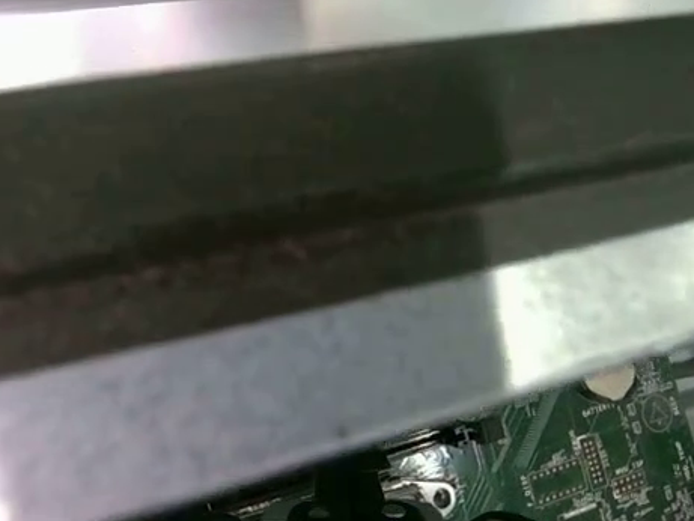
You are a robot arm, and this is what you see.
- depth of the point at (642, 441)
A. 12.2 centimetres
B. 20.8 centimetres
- B. 20.8 centimetres
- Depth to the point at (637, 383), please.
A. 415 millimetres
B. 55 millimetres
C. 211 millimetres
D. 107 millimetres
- C. 211 millimetres
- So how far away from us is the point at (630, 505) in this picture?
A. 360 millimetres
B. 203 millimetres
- B. 203 millimetres
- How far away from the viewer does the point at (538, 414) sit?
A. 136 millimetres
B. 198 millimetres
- B. 198 millimetres
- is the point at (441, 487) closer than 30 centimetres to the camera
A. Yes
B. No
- A. Yes
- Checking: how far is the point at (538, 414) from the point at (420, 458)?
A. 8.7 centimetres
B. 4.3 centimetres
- B. 4.3 centimetres
